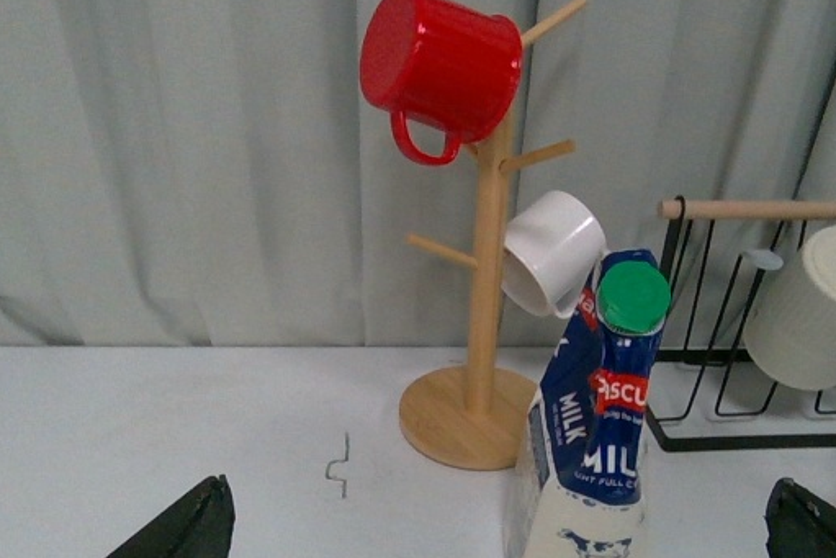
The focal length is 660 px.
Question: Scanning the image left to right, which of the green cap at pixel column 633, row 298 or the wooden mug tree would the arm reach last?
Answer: The green cap.

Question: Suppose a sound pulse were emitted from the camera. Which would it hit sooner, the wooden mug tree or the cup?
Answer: The cup.

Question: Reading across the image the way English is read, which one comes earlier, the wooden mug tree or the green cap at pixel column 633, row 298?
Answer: The wooden mug tree.

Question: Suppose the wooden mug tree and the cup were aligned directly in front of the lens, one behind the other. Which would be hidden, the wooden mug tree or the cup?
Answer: The wooden mug tree.

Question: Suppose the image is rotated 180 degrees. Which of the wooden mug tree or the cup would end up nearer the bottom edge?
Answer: The cup.

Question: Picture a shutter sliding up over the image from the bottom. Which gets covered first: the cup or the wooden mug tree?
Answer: The wooden mug tree.

